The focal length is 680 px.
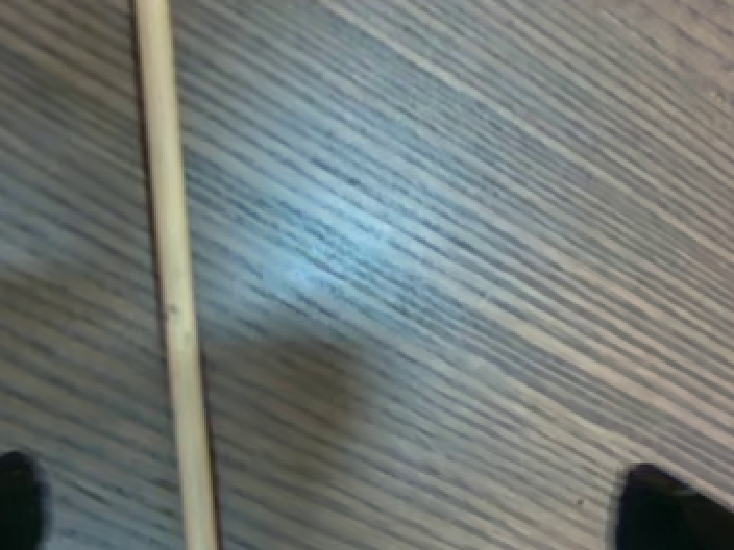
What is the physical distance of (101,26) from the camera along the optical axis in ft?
0.44

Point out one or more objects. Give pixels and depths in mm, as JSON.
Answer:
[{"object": "bare table", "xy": [539, 188], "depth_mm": 167}, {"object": "thin wooden chopstick", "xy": [174, 271], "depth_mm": 142}]

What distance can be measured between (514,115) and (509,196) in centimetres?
1.9

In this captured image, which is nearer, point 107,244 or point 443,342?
point 107,244

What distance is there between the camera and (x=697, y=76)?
17.8 centimetres

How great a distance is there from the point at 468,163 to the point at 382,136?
0.02m

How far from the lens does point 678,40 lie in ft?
0.57

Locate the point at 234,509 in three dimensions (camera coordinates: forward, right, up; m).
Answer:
(0.150, -0.030, -0.052)

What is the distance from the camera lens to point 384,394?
0.16 m

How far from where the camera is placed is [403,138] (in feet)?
0.51

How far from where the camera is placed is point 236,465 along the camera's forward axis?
15.0cm

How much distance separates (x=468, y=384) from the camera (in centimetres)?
16.5

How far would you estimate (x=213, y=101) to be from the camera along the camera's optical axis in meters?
0.14

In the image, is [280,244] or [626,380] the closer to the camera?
[280,244]

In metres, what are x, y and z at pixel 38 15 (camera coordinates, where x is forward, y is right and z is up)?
(0.130, -0.066, 0.052)

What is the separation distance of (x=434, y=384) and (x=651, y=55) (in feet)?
0.33

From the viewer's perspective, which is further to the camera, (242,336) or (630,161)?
(630,161)

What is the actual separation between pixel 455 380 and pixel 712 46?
4.34 inches
